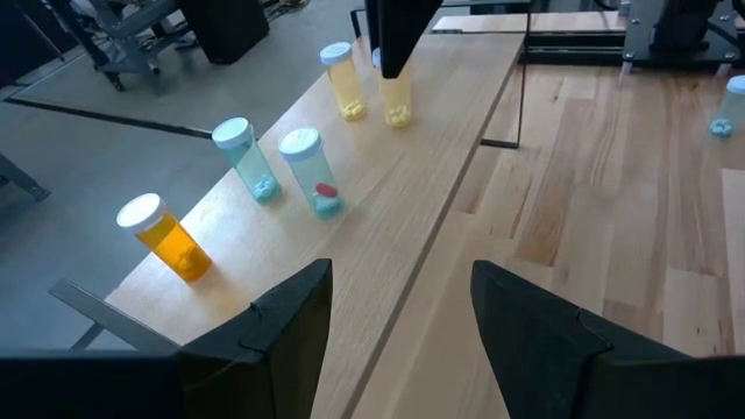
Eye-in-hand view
1. am I lined up on the yellow bottle seen at (396,98) to within 49 mm
Yep
2. How much more must the gripper move forward for its fingers to be level with the yellow bottle seen at (396,98) in mm? Leave out the unit.
218
